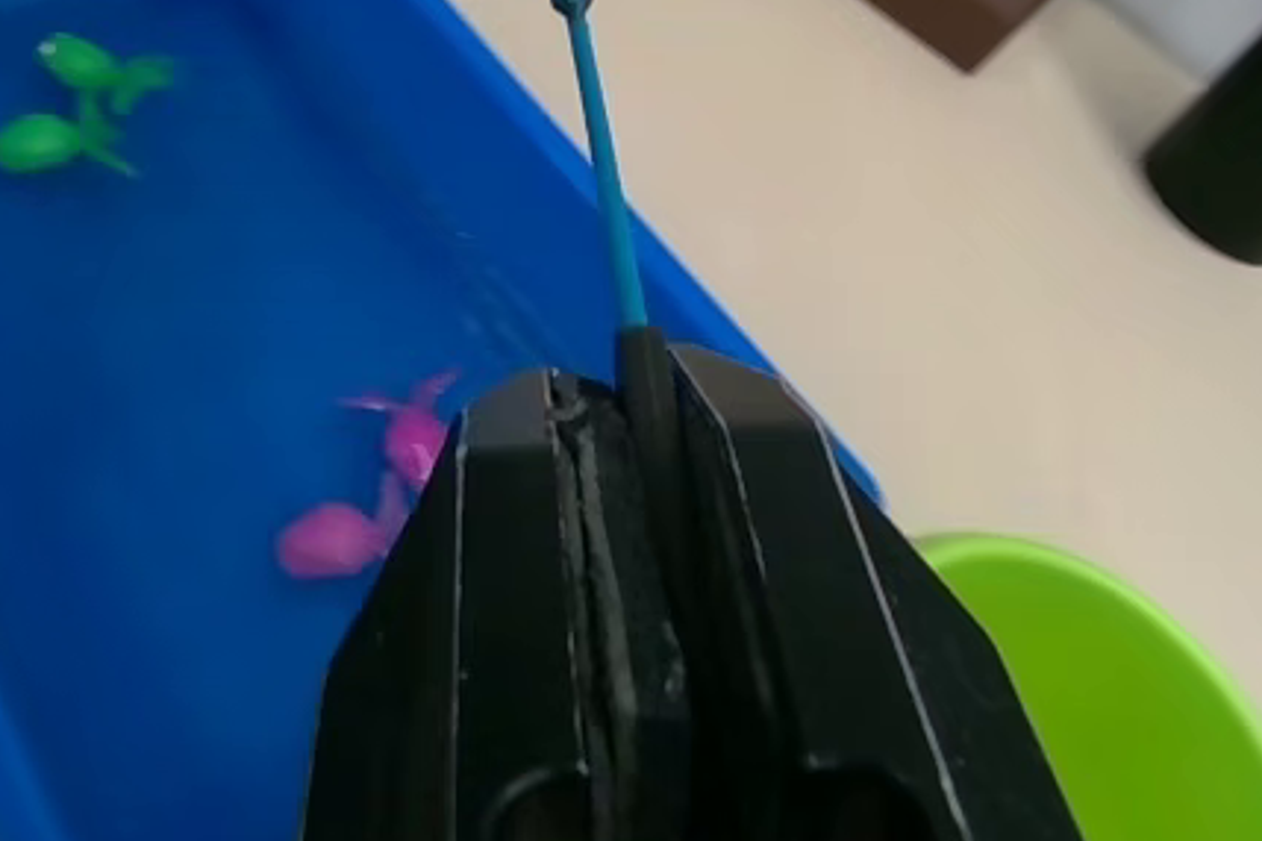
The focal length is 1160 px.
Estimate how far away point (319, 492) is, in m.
0.281
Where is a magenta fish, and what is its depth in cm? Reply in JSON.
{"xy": [330, 539], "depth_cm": 26.7}
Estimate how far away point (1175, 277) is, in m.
0.488
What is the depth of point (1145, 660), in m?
0.249
